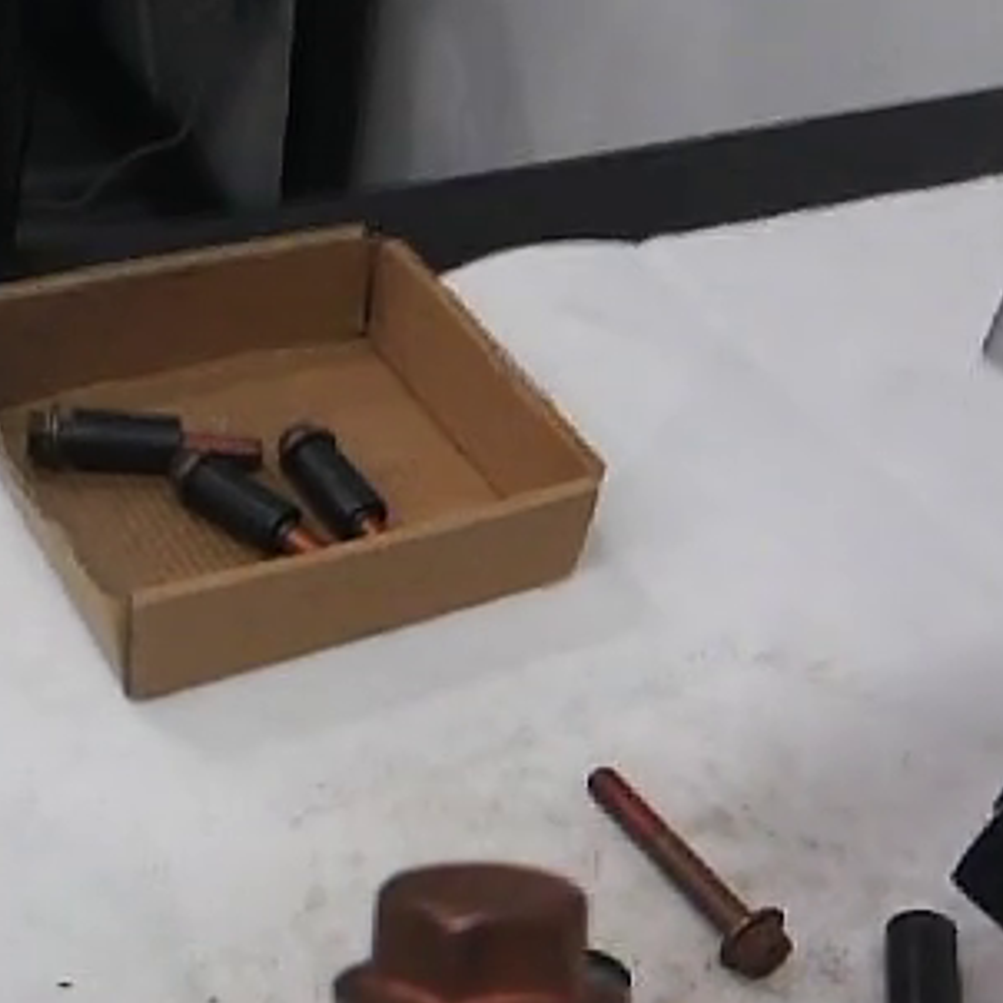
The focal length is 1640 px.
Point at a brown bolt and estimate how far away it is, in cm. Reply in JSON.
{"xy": [755, 938], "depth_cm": 40.9}
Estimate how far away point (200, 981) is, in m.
0.394
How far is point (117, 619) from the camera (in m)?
0.433
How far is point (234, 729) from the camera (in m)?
0.455
